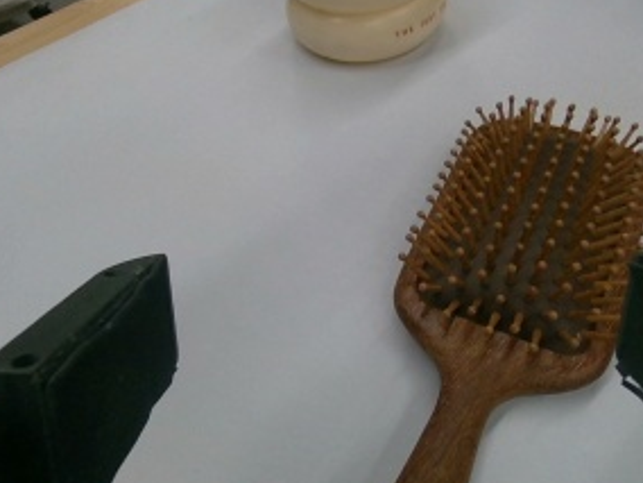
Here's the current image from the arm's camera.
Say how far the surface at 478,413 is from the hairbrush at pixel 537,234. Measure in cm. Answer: about 7.7cm
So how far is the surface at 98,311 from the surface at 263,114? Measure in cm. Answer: about 23.7cm
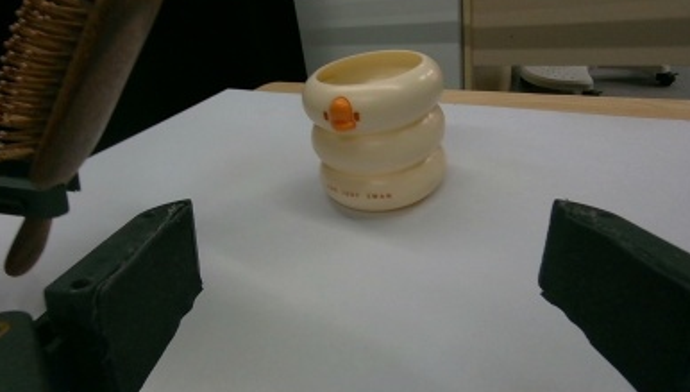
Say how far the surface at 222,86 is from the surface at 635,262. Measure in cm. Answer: about 163.3cm
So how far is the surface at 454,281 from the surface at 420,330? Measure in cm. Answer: about 4.0cm
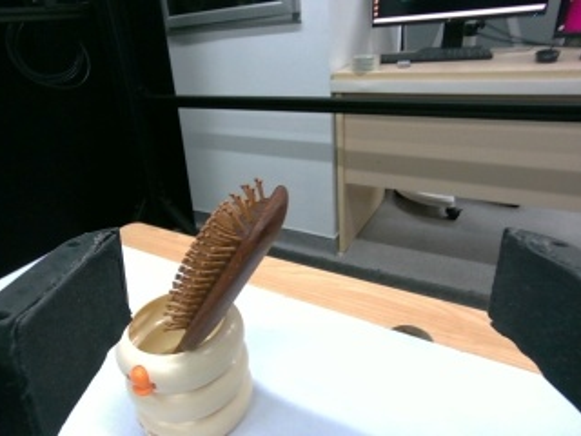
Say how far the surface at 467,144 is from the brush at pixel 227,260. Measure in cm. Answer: about 124.5cm
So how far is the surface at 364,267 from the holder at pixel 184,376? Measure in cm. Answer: about 137.1cm
